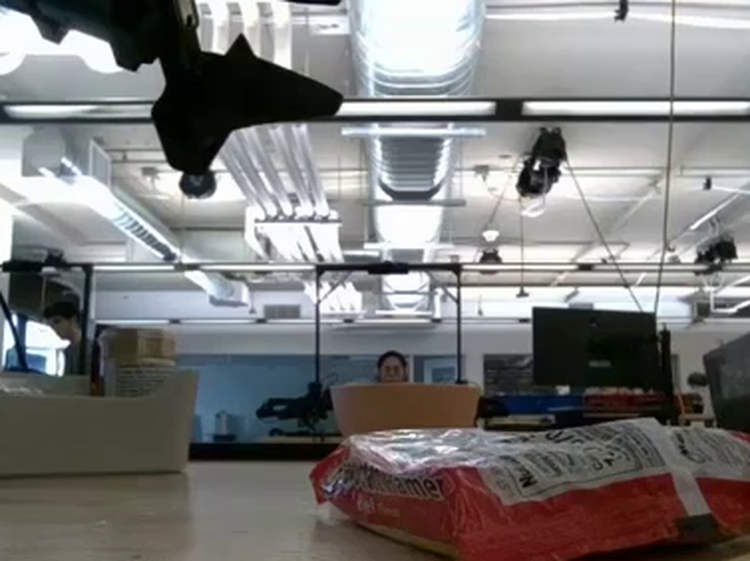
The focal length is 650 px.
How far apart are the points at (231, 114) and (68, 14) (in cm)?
8.1
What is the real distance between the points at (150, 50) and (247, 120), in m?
0.055
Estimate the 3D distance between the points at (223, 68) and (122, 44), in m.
0.051
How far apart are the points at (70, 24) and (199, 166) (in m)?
0.088
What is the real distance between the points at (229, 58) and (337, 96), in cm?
6.4
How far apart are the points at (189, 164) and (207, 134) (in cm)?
3.2
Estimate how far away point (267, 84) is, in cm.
32.7
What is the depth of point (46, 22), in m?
0.306
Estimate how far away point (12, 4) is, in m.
0.307
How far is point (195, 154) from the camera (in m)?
0.354
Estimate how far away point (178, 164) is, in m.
0.366
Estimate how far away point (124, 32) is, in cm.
29.5
